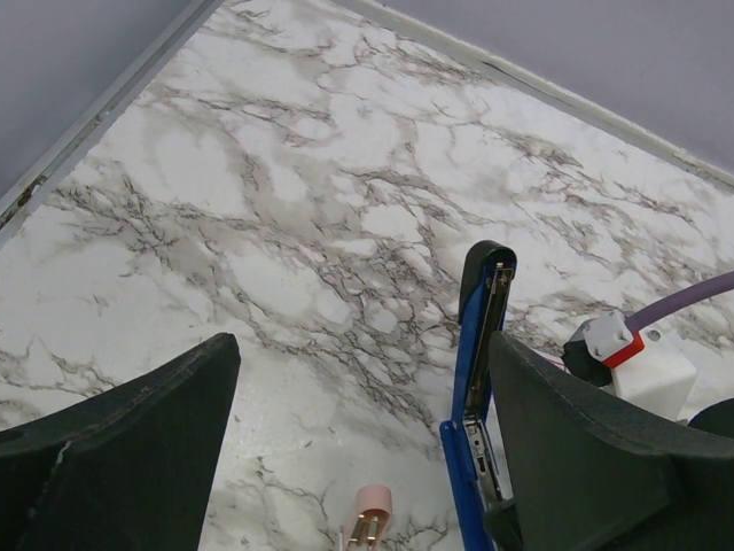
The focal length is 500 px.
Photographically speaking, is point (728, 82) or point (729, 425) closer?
point (729, 425)

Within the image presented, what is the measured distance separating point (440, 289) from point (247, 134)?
9.18 inches

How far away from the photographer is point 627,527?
65 millimetres

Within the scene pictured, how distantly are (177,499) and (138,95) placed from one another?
457mm

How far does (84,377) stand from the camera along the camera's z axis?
0.357m

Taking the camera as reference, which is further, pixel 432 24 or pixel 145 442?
pixel 432 24

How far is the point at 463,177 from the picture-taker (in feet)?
1.664

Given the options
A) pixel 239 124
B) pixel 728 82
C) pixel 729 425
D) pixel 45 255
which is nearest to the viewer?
pixel 729 425

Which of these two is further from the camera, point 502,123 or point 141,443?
point 502,123

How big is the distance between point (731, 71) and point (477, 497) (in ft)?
1.723

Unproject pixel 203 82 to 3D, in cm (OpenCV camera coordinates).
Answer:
(-15.9, -18.9, 49.2)

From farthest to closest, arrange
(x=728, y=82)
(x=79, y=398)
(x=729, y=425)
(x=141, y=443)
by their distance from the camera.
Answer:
(x=728, y=82) → (x=79, y=398) → (x=729, y=425) → (x=141, y=443)

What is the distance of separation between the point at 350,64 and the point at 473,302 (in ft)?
1.116

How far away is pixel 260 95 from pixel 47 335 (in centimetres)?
28.8

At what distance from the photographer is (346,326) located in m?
0.413

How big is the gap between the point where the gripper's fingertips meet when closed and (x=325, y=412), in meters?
0.247

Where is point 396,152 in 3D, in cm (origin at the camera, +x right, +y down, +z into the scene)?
(3.0, -12.4, 50.3)

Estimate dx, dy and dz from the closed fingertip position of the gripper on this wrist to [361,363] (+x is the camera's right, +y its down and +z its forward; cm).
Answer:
(-0.3, 5.0, 25.3)

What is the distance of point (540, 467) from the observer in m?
0.100

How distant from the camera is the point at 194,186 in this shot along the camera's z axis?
440mm

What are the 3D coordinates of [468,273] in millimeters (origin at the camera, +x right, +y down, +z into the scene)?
(67, -1, 327)

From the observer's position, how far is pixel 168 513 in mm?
100

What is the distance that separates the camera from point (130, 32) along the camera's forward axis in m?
0.507

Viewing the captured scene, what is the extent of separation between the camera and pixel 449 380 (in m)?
0.410

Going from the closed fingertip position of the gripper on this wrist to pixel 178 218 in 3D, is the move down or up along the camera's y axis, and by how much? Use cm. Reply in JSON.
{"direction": "up", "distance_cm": 6.8}

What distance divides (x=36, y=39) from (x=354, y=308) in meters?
0.336

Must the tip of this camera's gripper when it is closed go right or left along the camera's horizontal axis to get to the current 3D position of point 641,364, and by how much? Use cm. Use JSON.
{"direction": "right", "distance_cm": 12.6}
